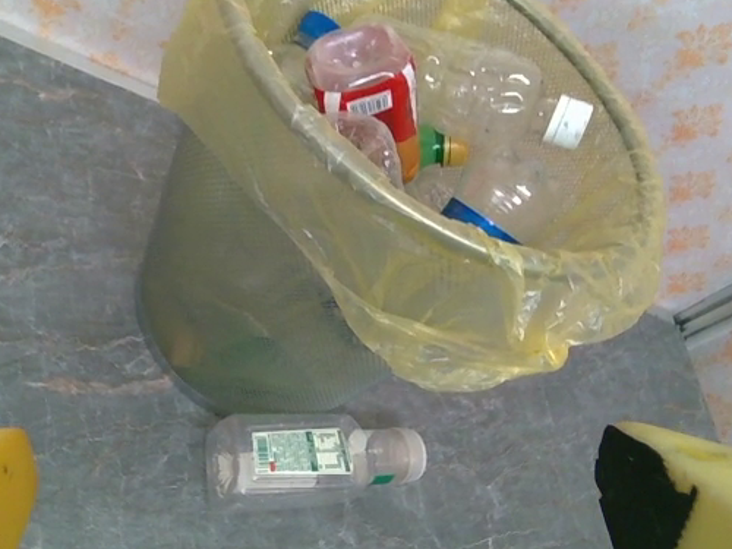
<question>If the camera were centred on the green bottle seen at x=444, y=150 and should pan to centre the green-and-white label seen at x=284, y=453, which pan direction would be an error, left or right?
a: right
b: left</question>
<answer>a</answer>
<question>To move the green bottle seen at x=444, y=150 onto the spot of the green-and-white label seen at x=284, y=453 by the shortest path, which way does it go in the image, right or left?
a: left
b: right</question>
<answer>a</answer>
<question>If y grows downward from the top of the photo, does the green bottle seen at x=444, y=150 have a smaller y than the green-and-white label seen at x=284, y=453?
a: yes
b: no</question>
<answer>a</answer>
